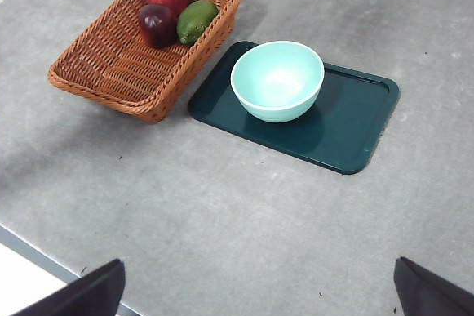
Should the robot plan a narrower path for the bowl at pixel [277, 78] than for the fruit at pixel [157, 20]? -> no
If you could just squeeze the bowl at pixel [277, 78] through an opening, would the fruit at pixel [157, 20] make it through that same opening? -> yes
